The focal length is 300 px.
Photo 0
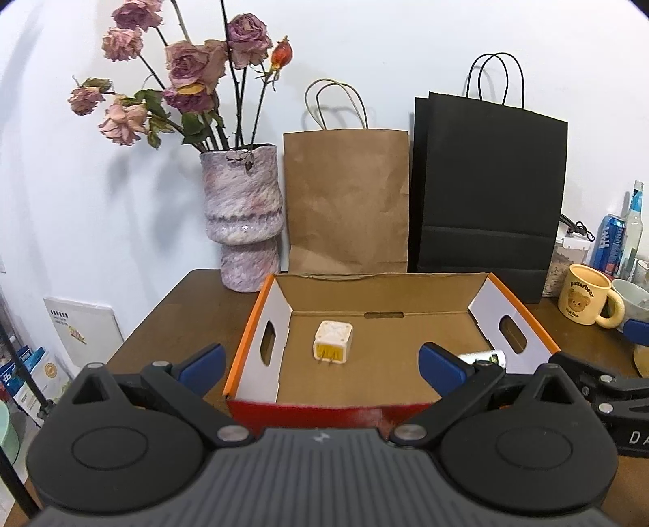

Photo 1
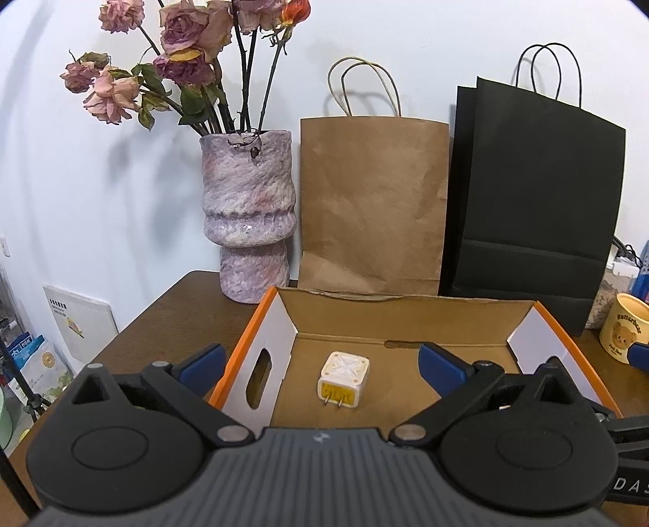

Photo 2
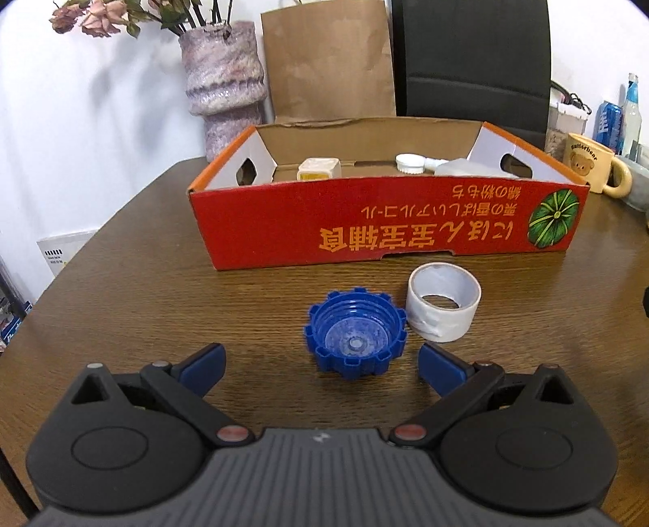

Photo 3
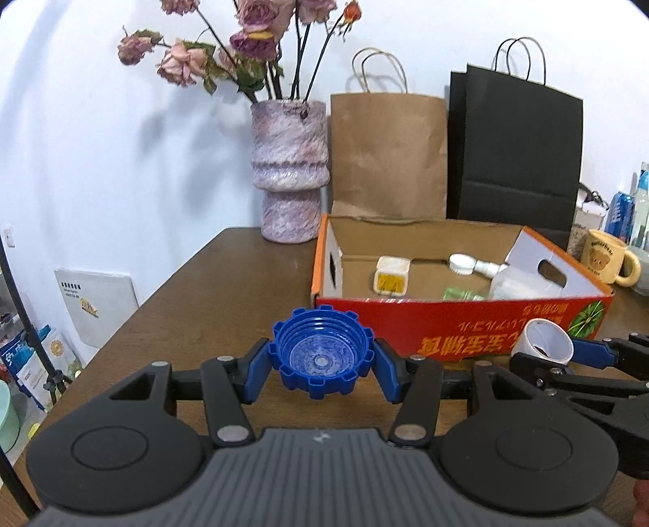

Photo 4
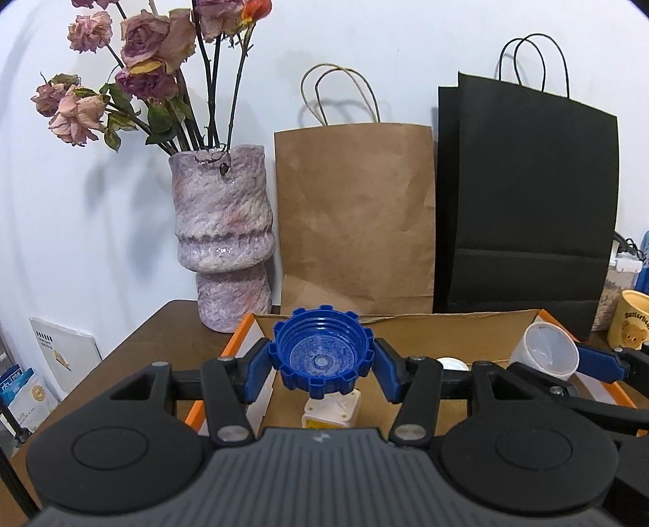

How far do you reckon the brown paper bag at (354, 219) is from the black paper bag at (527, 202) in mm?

approx 218 mm

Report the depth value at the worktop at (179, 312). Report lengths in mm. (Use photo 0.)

It's about 467 mm away.

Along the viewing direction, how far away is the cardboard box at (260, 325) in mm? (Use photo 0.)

About 336 mm.

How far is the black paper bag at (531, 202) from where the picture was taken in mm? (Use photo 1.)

I'd estimate 310 mm.

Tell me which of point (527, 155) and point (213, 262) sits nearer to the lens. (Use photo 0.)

Point (527, 155) is in front.

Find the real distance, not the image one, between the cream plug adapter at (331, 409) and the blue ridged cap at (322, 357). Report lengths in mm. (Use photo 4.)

103 mm or so.

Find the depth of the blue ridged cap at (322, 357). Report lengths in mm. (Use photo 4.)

Approximately 154 mm.

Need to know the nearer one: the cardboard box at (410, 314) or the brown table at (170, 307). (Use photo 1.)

The closer one is the cardboard box.

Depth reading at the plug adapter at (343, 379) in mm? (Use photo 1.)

About 267 mm from the camera.

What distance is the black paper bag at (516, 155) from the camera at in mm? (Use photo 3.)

I'd say 414 mm.

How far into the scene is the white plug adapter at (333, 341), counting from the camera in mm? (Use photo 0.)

I'd estimate 351 mm.

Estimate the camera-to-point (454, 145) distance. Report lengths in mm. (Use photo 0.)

About 389 mm from the camera.

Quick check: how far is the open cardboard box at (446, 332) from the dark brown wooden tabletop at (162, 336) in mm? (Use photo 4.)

382 mm or so.

